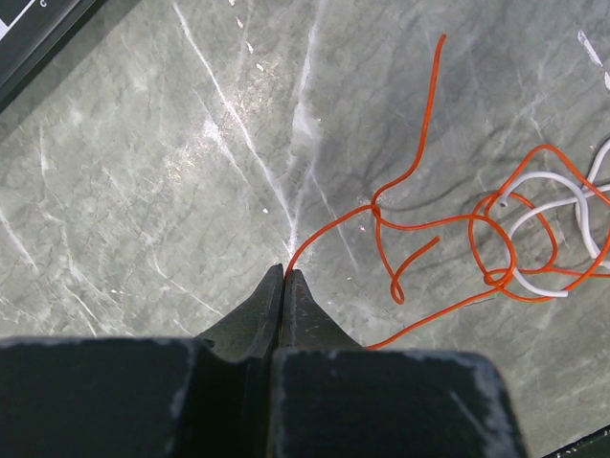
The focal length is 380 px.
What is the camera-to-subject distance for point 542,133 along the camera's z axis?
17.2cm

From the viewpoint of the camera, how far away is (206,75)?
16.9 cm

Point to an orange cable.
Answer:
(417, 163)

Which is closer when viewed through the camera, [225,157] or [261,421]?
[261,421]

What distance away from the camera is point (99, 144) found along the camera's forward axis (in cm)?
18.2

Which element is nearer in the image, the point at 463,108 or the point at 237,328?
the point at 237,328

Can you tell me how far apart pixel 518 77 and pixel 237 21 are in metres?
0.12

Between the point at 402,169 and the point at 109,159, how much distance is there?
0.14 meters

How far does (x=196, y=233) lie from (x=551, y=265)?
0.19 metres

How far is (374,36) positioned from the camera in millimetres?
161

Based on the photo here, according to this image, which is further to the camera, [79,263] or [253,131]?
[79,263]

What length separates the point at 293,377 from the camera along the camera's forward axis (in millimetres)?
32

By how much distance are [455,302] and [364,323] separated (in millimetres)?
51

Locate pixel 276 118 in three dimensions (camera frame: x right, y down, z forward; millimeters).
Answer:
(-13, -51, 175)

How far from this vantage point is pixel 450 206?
7.33 inches

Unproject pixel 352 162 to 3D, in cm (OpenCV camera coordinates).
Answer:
(2.3, -3.2, 18.1)

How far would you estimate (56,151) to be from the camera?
0.18 meters

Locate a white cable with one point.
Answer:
(524,218)

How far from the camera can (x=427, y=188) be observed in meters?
0.18
